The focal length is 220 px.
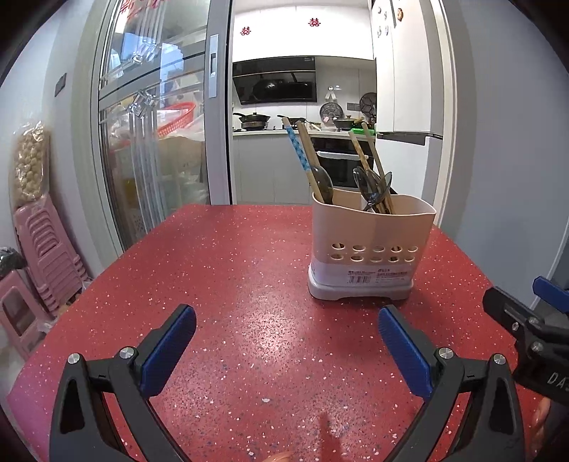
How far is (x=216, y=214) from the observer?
573 millimetres

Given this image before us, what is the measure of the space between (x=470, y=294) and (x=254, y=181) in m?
2.076

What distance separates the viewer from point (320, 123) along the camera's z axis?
7.016 feet

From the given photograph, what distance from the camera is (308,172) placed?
25.9cm

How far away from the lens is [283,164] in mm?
1974

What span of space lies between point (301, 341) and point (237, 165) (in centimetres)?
210.5

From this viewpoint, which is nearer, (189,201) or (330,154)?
(189,201)

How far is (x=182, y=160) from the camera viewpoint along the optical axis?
720mm

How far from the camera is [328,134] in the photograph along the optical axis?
1.748 metres

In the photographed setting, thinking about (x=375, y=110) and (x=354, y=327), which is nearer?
(x=354, y=327)

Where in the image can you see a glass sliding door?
[149,149]

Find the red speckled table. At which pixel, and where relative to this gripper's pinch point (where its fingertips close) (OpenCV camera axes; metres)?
[231, 284], offset (-0.082, 0.027, 0.183)

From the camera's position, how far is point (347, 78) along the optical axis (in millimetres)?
1828

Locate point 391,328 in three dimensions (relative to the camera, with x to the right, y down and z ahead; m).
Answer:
(0.051, 0.042, 0.092)

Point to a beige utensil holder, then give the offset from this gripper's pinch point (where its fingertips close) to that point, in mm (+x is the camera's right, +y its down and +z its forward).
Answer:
(370, 245), offset (96, -31, 109)

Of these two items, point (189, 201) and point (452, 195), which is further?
point (189, 201)

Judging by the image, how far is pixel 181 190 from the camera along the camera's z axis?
76.9cm

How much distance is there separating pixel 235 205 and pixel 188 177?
0.948 ft

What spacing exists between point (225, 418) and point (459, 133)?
2.257ft

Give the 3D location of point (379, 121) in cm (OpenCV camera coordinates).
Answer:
(58.6, -76.5, 114.3)
